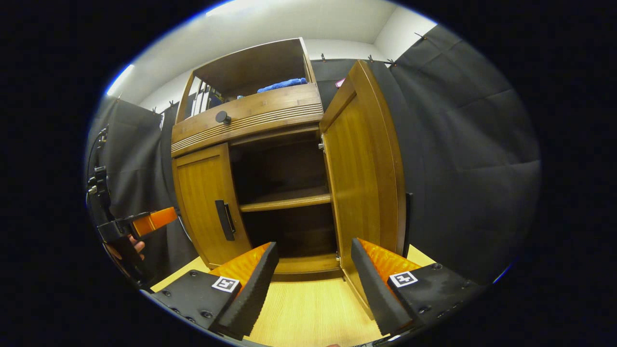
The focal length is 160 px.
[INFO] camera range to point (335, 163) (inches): 12.4
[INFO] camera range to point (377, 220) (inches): 6.5
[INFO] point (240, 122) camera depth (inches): 14.5
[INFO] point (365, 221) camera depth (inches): 8.0
